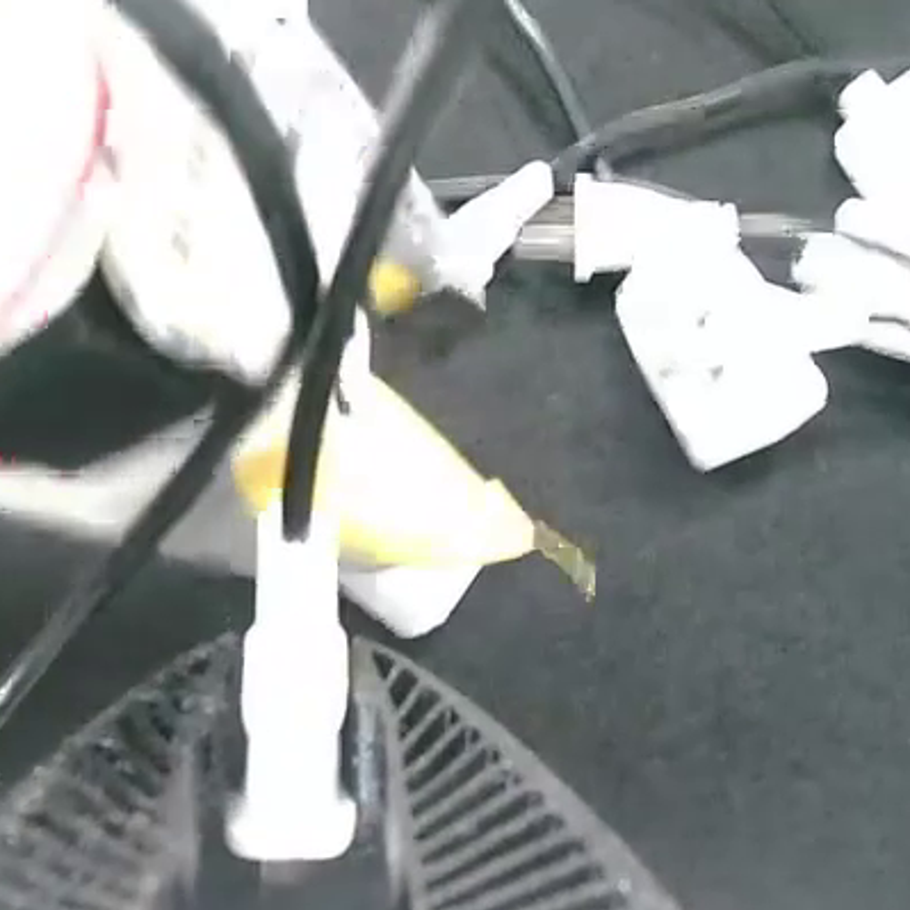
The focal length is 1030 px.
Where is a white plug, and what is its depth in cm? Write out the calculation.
Position in the image: (293, 815)
Opposite edges: (290, 541), (290, 860)
Size in pixels = 860 - 541 = 319 px
Real size ~ 3.8 cm
Distance = focal length * real size / size in pixels = 1030 * 3.8 / 319 = 12.3 cm
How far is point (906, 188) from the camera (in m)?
0.270
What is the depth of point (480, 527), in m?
0.143
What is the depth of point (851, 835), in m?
0.233
